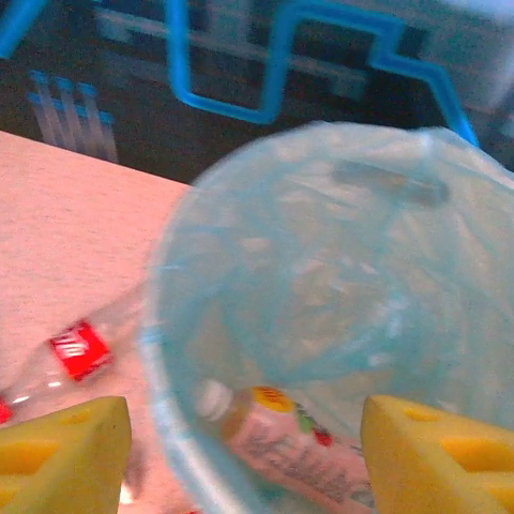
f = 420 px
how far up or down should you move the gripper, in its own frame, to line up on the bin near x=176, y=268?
Down: 1.2 inches.
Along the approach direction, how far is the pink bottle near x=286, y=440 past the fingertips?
7.2 inches.
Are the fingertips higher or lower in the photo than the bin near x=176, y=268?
Lower.
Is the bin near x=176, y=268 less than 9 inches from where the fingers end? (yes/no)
Yes.
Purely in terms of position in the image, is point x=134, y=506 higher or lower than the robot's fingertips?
Lower.
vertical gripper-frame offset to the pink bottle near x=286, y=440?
Down: 8.7 inches.
